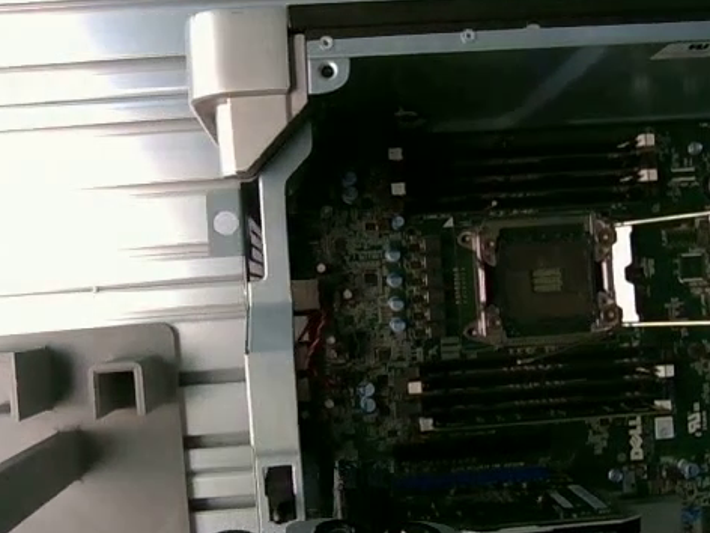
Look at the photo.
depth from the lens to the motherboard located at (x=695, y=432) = 36.7cm
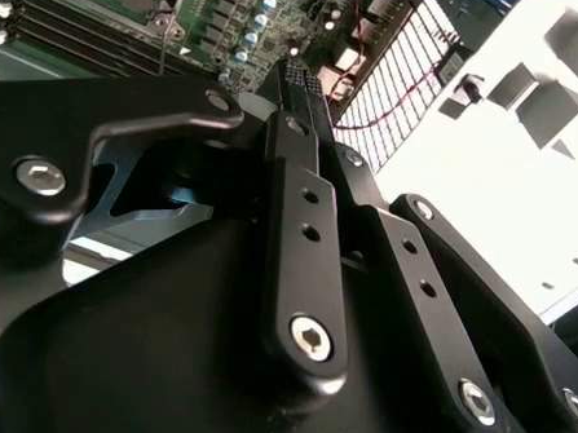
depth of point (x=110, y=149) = 9.1cm
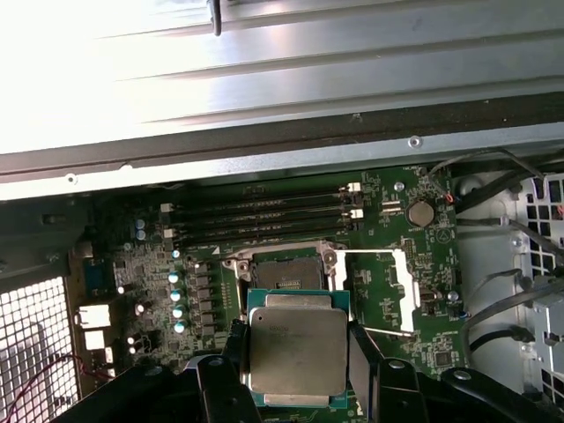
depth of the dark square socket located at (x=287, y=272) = 29.0cm
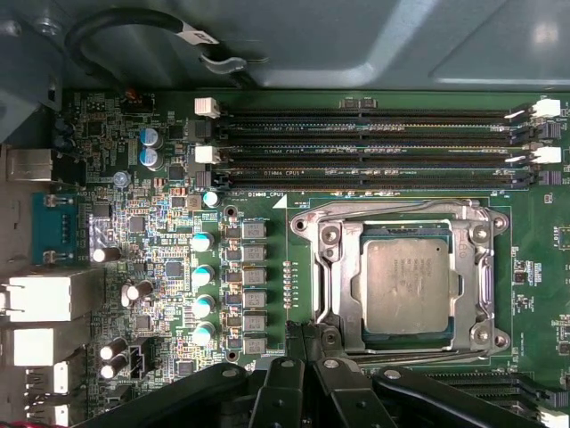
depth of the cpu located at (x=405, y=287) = 16.0cm
